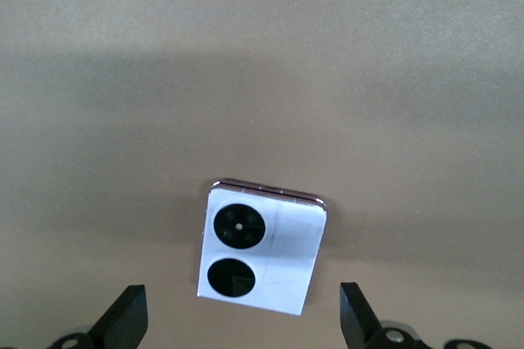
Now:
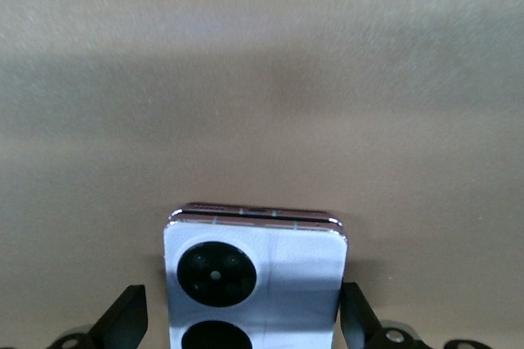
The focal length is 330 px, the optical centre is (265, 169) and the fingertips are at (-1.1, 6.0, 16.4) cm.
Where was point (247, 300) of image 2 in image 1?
[256, 247]
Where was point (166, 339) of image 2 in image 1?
[196, 270]
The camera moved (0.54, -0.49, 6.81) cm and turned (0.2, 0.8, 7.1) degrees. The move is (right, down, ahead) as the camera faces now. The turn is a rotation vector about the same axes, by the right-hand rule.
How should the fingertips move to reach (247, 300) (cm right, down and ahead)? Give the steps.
Same point in image 1: (256, 247)
Lens distortion: small
Corrected for the turn = (256, 247) rotated by (-0.2, -0.8, -7.1) degrees = (261, 249)
Parallax in y = 249 − 300 = -51 px
Pixels from centre = 249 − 169 = 80 px
Depth = (focal length × move down − pixels from centre × move ahead) ÷ parallax = (330 × (-0.49) − 80 × 6.81) ÷ (-51) = (-161.7 − 544.8) ÷ (-51) = -706.5 ÷ (-51) = 13.9 cm
Right of the camera = (x − centre x) × depth ÷ focal length = (247 − 265) × 13.9 ÷ 330 = -0.8 cm
Down from the camera = (y − centre y) × depth ÷ focal length = (300 − 169) × 13.9 ÷ 330 = 5.5 cm
Offset = (right, down, depth) − fingertips = (-0.8, 5.5, 13.9) − (-1.1, 6.0, 16.4) = (0.3, -0.5, -2.5) cm
Between the fingers? yes
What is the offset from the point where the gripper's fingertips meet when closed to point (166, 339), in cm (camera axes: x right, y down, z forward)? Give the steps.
Same point in image 1: (196, 270)
Lens distortion: small
Corrected for the turn = (196, 270) rotated by (-0.2, -0.8, -7.1) degrees = (204, 280)
Parallax in y = 280 − 339 = -59 px
Pixels from centre = 280 − 169 = 111 px
Depth = (focal length × move down − pixels from centre × move ahead) ÷ parallax = (330 × (-0.49) − 111 × 6.81) ÷ (-59) = (-161.7 − 755.91) ÷ (-59) = -917.61 ÷ (-59) = 15.6 cm
Right of the camera = (x − centre x) × depth ÷ focal length = (166 − 265) × 15.6 ÷ 330 = -4.7 cm
Down from the camera = (y − centre y) × depth ÷ focal length = (339 − 169) × 15.6 ÷ 330 = 8.0 cm
Offset = (right, down, depth) − fingertips = (-4.7, 8.0, 15.6) − (-1.1, 6.0, 16.4) = (-3.6, 2.0, -0.8) cm
Between the fingers? no
